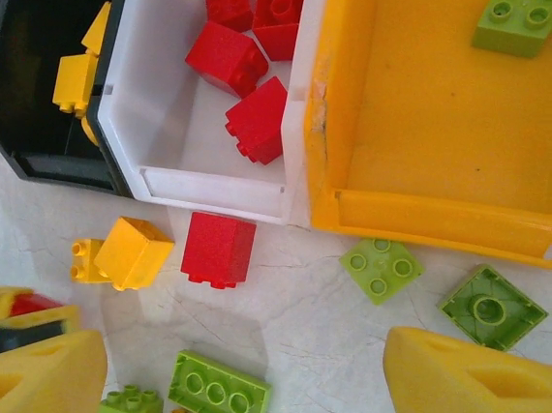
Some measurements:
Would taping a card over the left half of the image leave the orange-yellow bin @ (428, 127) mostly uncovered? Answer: Yes
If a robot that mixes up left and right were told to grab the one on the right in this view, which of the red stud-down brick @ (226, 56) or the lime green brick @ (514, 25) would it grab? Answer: The red stud-down brick
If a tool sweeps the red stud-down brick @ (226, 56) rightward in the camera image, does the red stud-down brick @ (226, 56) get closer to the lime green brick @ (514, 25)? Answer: Yes
